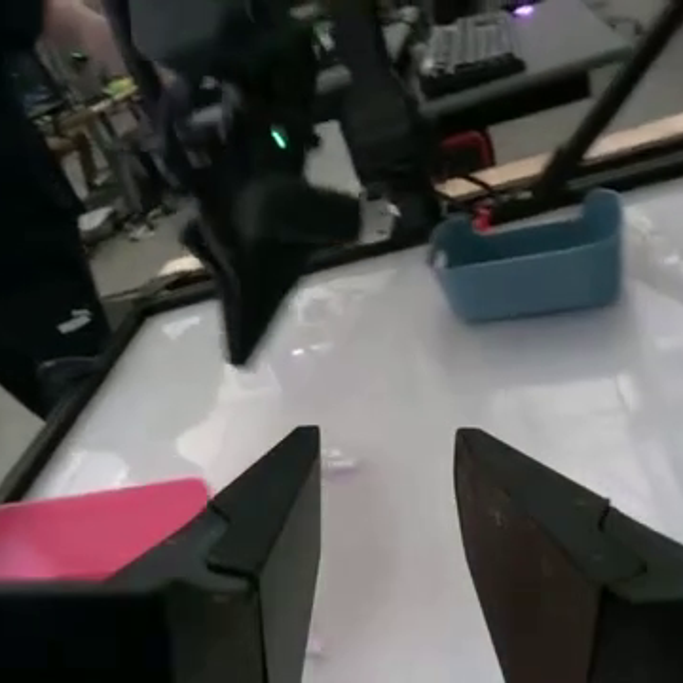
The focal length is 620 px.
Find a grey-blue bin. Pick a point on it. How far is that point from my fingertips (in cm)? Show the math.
Where the fingertips would meet: at (390, 454), depth ~ 11.0 cm
Grey-blue bin: at (520, 272), depth ~ 47.3 cm
Forward = object depth - fingertip depth = 47.3 - 11.0 = 36.3 cm
Right of the fingertips ~ 13.4 cm
Down from the fingertips ~ -7.7 cm
Distance = sqrt(forward**2 + right**2 + down**2) = sqrt(36.3**2 + 13.4**2 + (-7.7)**2) = 39.5 cm
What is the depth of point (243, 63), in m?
0.317
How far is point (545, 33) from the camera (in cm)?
104.8
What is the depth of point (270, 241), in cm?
34.6
